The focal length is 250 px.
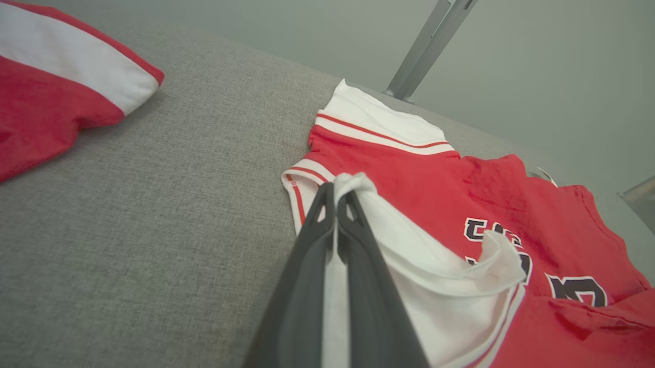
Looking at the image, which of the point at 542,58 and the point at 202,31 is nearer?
the point at 202,31

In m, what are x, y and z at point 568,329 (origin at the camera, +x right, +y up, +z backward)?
(0.187, -0.119, -0.180)

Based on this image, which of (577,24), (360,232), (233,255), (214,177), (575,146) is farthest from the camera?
(575,146)

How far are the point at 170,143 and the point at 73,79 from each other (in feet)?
0.197

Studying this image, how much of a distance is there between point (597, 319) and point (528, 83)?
64.6 cm

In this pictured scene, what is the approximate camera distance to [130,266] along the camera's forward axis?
0.118m

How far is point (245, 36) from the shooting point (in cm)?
55.1

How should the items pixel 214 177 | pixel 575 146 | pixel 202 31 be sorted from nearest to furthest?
pixel 214 177 → pixel 202 31 → pixel 575 146

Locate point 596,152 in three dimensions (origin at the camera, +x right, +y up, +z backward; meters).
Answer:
(0.906, 0.080, -0.792)

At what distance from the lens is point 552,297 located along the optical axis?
0.621 ft

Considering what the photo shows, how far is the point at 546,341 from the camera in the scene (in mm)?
168

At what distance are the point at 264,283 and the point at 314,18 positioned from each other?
21.99 inches

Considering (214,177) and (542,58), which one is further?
(542,58)

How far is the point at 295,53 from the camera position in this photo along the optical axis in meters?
0.581

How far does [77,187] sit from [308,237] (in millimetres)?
143

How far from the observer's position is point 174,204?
0.470 feet

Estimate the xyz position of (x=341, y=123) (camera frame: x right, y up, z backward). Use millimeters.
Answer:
(13, 47, -221)

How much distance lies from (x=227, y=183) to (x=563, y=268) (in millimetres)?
293

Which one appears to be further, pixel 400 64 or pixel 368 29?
pixel 400 64

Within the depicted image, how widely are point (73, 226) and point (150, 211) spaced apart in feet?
0.113

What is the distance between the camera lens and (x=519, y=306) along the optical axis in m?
0.172

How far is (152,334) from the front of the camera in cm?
10.7

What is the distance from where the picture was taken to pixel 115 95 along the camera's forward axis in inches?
5.79
